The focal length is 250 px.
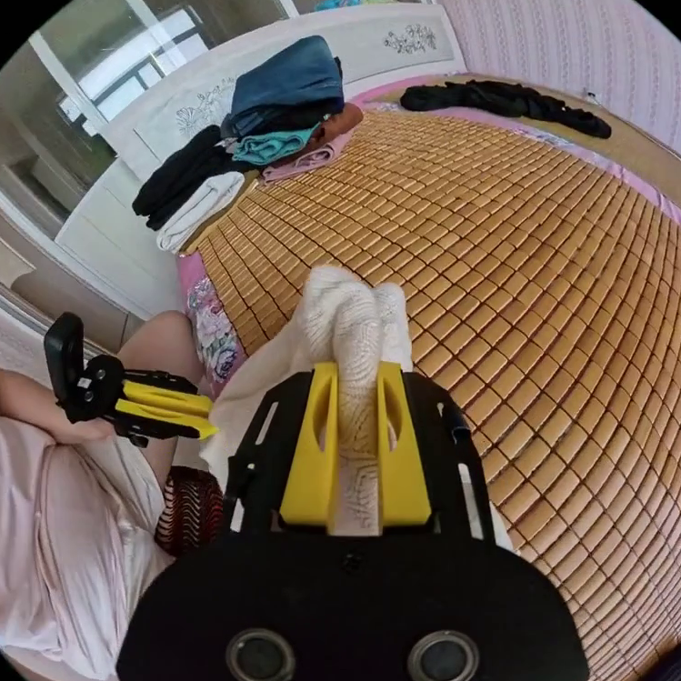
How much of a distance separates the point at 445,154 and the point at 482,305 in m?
0.40

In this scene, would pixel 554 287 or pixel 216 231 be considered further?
pixel 216 231

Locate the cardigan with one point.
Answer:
(354,325)

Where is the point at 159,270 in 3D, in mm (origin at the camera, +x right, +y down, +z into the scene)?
(-904, -363, 1082)

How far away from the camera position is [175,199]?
524 mm

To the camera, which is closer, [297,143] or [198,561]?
[198,561]

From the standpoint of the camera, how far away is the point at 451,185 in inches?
14.81

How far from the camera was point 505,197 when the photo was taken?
32.7 centimetres

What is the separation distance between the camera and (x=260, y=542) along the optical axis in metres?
0.04

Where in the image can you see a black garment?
(499, 100)

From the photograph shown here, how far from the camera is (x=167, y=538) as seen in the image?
28.4cm

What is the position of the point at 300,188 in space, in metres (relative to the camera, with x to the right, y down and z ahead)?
(-0.095, -0.351, 0.535)

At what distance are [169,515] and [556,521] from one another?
21.08 inches

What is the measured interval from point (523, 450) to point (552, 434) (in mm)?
34

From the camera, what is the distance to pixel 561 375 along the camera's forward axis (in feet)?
0.64

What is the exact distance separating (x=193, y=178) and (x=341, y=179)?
37.8 cm

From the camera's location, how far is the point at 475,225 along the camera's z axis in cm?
31.8

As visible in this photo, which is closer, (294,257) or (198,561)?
(198,561)

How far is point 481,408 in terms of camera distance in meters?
0.21
